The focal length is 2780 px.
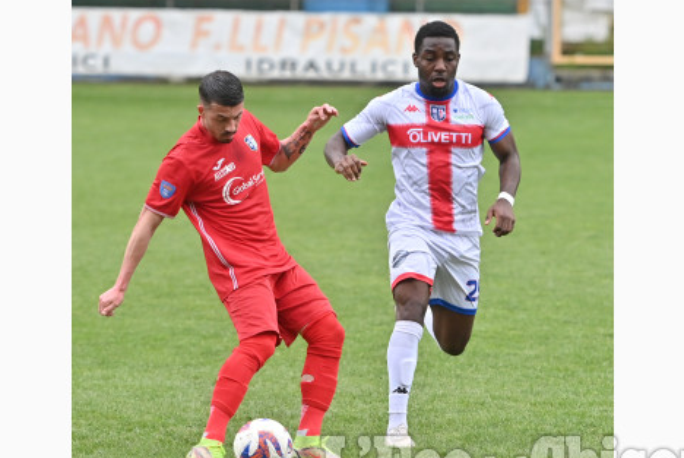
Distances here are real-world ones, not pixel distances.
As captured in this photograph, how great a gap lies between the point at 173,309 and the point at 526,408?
6.40 m

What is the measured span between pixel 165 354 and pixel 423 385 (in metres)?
2.41

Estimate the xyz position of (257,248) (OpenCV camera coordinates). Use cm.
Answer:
(-43, 10, 1434)

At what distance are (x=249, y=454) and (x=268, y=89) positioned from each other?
135ft

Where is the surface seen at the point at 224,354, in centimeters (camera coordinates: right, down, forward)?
(-80, 85, 1887)

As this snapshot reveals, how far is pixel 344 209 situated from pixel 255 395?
15.1m

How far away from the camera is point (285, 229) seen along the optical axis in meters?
29.2

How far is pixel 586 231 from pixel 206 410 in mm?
13287

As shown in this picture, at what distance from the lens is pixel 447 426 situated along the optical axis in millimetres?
15130

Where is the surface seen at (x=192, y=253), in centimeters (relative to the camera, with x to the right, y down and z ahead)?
(-144, 24, 2675)

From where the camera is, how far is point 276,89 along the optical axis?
54441 millimetres

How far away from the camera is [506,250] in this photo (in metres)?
26.8

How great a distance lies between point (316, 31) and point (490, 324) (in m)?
34.7

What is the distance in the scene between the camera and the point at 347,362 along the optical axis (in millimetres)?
18308

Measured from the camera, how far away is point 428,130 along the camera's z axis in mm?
15409

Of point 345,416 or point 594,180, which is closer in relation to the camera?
point 345,416

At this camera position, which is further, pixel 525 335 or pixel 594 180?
pixel 594 180

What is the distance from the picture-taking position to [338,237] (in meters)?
28.2

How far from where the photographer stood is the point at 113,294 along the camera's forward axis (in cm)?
1352

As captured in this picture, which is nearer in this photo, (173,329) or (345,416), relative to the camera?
(345,416)

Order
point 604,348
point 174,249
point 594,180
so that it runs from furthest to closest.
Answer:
1. point 594,180
2. point 174,249
3. point 604,348

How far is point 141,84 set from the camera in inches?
2239

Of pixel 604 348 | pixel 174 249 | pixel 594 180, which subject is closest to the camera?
pixel 604 348
